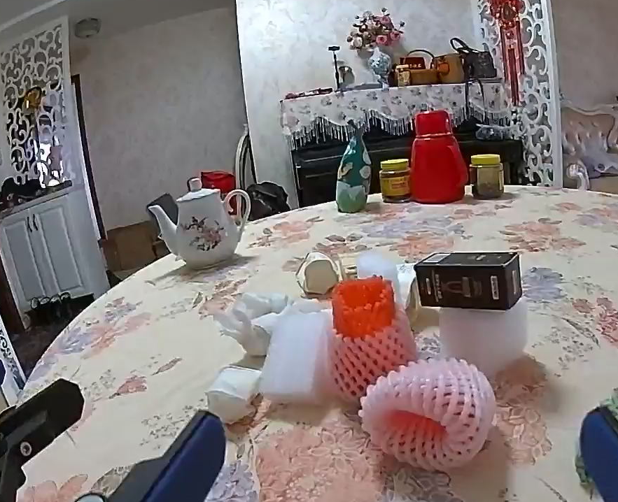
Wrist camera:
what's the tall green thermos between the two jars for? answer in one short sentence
the thermos between the two jars is red, not green, and it's likely for keeping drinks hot.
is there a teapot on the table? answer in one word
yes
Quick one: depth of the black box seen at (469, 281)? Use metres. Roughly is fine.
0.3 m
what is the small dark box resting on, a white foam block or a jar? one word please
foam
